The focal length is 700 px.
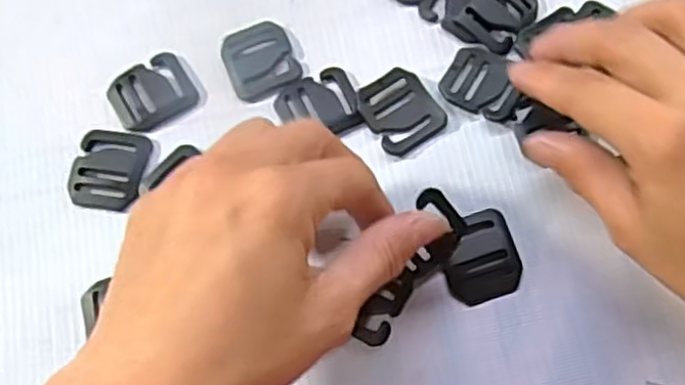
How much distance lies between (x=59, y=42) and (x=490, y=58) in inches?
7.95

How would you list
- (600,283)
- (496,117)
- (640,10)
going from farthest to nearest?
1. (496,117)
2. (600,283)
3. (640,10)

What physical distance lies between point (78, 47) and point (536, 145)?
8.61 inches

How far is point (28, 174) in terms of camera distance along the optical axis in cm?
32.8

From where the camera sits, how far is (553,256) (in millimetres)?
279

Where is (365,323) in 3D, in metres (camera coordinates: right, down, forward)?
(0.010, 0.053, 0.280)

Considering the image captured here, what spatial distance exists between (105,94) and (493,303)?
0.197 meters

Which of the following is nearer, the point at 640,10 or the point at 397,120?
the point at 640,10

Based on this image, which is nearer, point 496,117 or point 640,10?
point 640,10

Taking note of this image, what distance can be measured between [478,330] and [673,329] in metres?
0.076

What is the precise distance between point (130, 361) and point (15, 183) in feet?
0.516

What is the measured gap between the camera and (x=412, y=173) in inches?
11.85

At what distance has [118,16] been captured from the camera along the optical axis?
0.355 m

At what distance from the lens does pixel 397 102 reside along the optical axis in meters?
0.310

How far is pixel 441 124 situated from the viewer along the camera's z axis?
307 millimetres

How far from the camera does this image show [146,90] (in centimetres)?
33.1

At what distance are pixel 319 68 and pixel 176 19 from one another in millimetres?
75

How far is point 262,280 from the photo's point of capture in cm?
20.9

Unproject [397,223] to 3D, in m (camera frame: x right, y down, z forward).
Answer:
(0.020, 0.011, 0.248)

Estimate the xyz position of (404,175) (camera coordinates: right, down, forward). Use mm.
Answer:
(28, -7, 301)

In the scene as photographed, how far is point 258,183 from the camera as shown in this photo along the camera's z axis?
0.711 feet

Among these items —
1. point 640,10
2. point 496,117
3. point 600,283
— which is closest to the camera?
point 640,10
